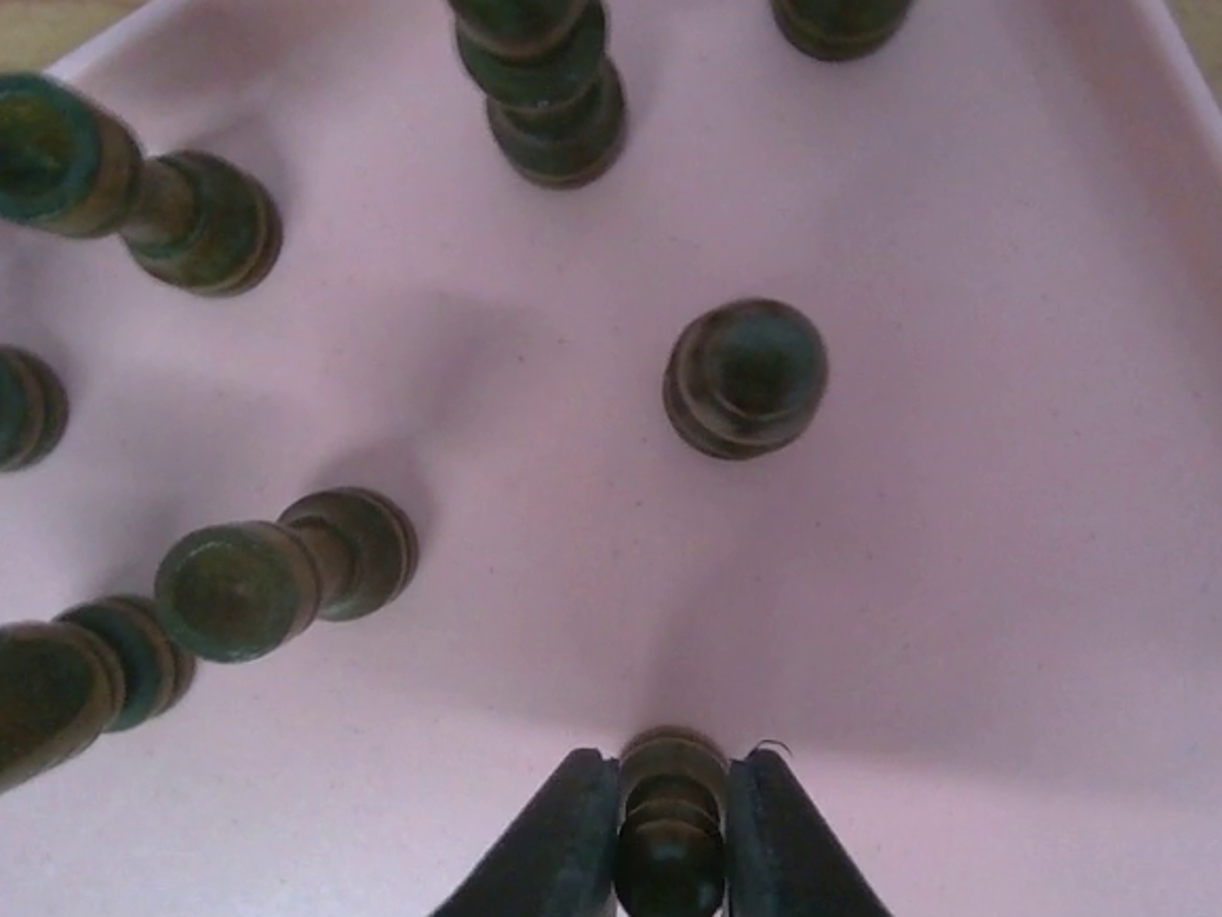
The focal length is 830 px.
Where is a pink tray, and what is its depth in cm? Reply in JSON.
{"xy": [1029, 601], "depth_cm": 10.5}
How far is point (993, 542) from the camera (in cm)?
10.5
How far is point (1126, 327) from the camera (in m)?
0.102
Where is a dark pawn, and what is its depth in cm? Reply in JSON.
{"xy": [87, 673], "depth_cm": 9.1}
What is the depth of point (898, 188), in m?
0.101
